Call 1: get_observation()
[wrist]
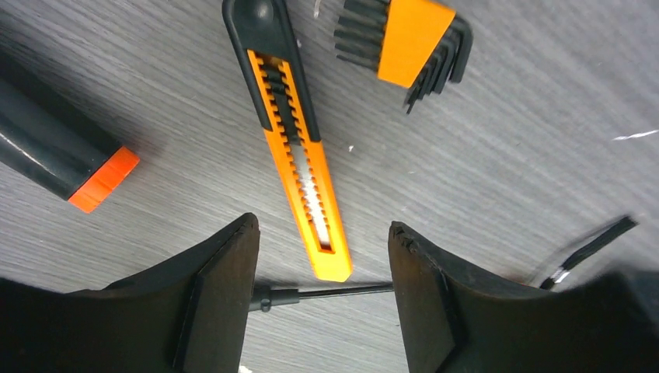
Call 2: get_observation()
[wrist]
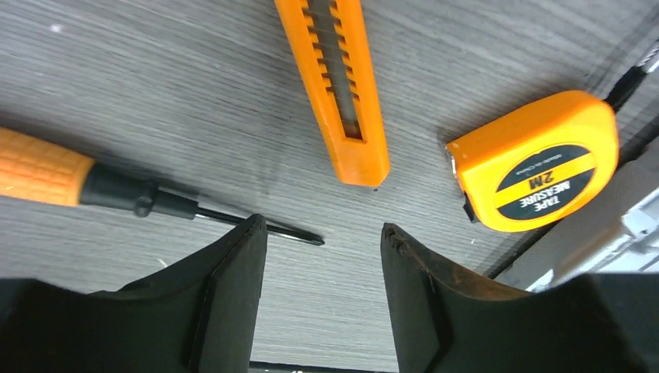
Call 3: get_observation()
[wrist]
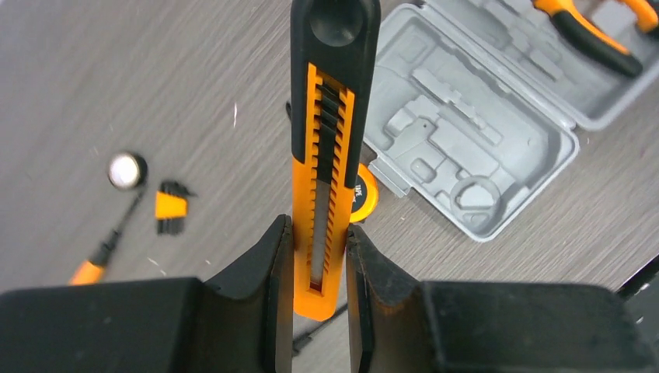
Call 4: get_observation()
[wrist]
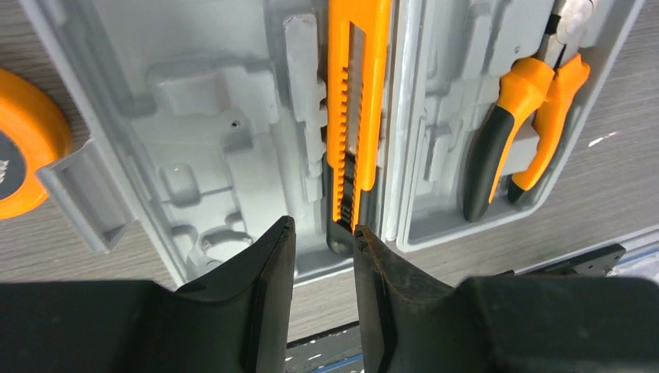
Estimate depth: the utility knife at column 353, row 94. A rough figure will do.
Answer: Maybe 15 centimeters.
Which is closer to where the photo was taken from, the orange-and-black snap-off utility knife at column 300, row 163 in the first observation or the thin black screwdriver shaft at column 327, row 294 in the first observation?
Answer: The nearer one is the orange-and-black snap-off utility knife.
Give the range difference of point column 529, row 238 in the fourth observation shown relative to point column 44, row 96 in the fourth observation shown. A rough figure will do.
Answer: 20 centimeters more distance.
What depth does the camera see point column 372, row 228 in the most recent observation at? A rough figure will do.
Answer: It's roughly 20 centimeters from the lens.
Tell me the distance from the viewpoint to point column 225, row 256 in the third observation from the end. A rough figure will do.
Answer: Looks like 10 centimeters.
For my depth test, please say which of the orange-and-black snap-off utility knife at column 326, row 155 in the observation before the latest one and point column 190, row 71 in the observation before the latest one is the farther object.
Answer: Point column 190, row 71 in the observation before the latest one is deeper.
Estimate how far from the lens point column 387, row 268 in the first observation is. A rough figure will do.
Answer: It's 21 centimeters away.
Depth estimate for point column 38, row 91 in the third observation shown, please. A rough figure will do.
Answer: About 40 centimeters from the camera.
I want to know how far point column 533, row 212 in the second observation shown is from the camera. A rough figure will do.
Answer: 15 centimeters from the camera.
